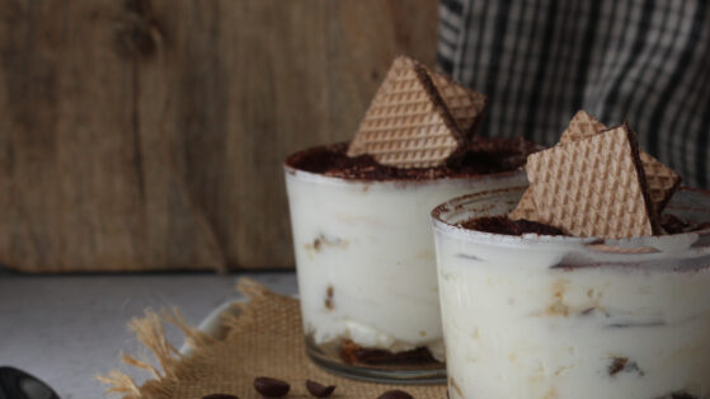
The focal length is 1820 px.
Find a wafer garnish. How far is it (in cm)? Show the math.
Location: (650, 165)
Edges: (526, 191), (680, 175)
Span in pixels = √((680 - 526)² + (191 - 175)²) = 155 px
Actual span ≈ 4.1 cm
Depth = focal length · actual span / span in pixels = 1820 · 4.1 / 155 = 48.1 cm
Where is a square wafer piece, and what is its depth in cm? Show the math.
Location: (592, 187)
Edges: (526, 170), (652, 202)
Span in pixels = √((652 - 526)² + (202 - 170)²) = 130 px
Actual span ≈ 3.4 cm
Depth = focal length · actual span / span in pixels = 1820 · 3.4 / 130 = 47.6 cm
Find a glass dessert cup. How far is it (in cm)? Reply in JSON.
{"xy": [593, 329], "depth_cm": 46.1}
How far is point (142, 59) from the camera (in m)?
0.718
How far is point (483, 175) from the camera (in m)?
0.531
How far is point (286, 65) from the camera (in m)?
0.716
